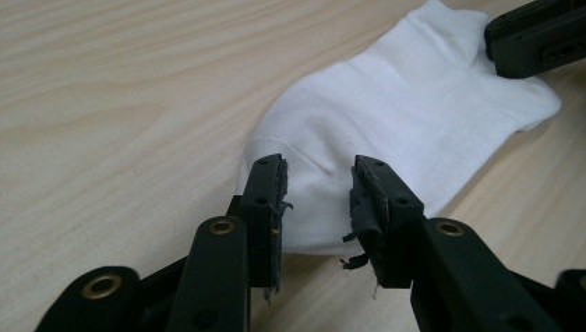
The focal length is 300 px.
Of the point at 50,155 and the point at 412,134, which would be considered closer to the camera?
the point at 50,155

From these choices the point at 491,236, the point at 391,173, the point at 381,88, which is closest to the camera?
the point at 391,173

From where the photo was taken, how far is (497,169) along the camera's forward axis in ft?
0.485

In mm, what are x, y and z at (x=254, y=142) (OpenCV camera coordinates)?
(-15, -9, 116)

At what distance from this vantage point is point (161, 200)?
0.109m

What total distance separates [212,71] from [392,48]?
9.9 cm

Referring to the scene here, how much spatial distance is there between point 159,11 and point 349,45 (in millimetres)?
102

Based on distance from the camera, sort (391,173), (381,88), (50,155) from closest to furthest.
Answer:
(391,173), (50,155), (381,88)

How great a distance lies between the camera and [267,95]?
14.1 cm

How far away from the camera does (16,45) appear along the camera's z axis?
0.416ft

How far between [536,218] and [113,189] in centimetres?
18.1

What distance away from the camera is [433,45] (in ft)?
0.559

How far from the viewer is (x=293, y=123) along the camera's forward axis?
0.117 meters

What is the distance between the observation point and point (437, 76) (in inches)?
6.45

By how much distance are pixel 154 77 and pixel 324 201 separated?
0.094 metres

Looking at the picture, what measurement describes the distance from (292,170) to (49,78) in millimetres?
107

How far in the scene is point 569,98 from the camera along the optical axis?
191 millimetres

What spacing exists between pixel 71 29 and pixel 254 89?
8.7 cm

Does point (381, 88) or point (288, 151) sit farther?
point (381, 88)

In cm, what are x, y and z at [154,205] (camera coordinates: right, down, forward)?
(-4.9, 1.4, 10.7)

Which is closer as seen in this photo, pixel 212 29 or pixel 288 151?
pixel 288 151

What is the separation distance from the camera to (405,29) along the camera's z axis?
173 millimetres

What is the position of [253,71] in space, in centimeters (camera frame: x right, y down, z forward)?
(-1.9, -4.6, 14.7)
